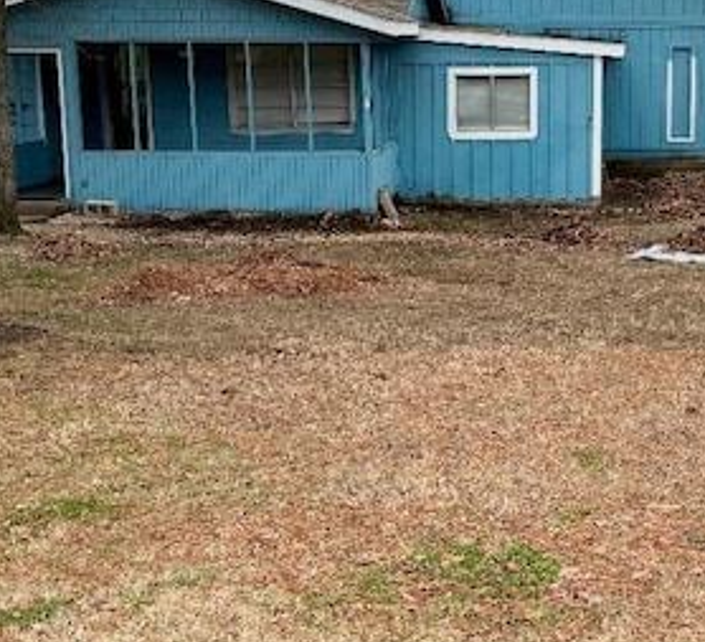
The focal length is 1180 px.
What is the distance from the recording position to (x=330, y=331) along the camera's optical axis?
26.4 feet

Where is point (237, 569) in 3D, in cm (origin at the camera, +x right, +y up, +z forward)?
(-40, -84, 415)

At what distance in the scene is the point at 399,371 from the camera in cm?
683

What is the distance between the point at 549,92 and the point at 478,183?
1.52 meters

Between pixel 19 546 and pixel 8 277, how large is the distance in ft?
20.6

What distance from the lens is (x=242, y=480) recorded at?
503cm

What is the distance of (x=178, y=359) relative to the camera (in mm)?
7232

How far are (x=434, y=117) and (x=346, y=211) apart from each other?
2.20 m

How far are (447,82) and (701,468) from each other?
10.9m

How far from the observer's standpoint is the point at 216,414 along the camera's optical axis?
5995 millimetres

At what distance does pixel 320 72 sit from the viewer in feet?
49.8

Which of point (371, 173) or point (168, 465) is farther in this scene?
point (371, 173)

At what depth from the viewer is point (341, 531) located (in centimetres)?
447

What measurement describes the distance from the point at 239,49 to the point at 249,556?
12.0 metres

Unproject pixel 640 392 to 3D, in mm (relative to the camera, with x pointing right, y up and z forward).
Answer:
(1532, -368, 6325)

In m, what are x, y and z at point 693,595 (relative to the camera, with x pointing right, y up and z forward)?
(1.10, -0.87, 3.88)

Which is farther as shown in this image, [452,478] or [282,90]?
[282,90]

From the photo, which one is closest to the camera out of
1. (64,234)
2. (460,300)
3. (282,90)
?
(460,300)

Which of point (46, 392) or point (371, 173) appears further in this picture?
point (371, 173)

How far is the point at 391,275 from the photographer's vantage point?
34.7 ft

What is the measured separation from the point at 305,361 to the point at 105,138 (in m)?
10.1

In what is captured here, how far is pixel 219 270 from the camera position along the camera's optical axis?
1054 centimetres

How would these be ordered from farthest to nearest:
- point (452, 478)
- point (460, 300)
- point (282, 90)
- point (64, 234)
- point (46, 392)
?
point (282, 90) → point (64, 234) → point (460, 300) → point (46, 392) → point (452, 478)
